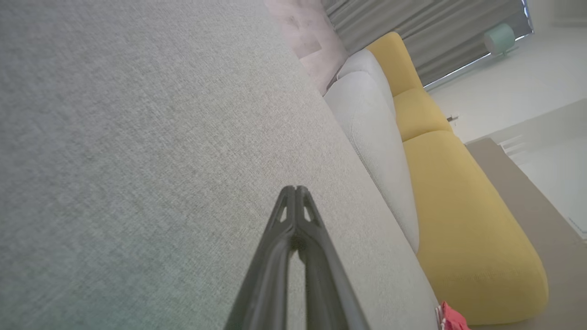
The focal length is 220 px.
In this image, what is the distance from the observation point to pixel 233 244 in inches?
5.74

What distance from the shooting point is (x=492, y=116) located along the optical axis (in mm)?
1763

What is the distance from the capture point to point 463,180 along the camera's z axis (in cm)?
101.6

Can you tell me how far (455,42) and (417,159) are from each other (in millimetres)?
2599

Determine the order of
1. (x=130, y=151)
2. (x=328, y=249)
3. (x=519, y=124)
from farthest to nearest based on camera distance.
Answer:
(x=519, y=124), (x=130, y=151), (x=328, y=249)

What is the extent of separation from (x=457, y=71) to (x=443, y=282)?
10.812 ft

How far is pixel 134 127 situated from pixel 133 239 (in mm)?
61

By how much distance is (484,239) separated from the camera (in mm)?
751

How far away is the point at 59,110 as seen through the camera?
9.9 centimetres

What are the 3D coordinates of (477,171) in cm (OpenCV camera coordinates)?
(89.4, -1.7, 106.3)

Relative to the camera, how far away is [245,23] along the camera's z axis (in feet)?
0.851

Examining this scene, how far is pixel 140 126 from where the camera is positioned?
12.4cm

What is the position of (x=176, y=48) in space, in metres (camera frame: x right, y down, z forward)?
(-0.086, -0.093, 0.162)

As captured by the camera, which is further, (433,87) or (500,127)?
(433,87)

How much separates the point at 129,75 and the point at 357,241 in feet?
0.874

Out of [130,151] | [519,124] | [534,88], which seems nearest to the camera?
[130,151]

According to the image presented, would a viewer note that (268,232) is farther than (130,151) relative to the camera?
No

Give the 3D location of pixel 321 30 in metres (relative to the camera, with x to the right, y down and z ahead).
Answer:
(0.299, -1.549, 2.372)

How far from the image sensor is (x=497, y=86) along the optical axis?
81.76 inches

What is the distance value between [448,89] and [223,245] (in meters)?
3.358

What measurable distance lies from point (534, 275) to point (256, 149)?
946 mm

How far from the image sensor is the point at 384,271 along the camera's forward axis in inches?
12.06
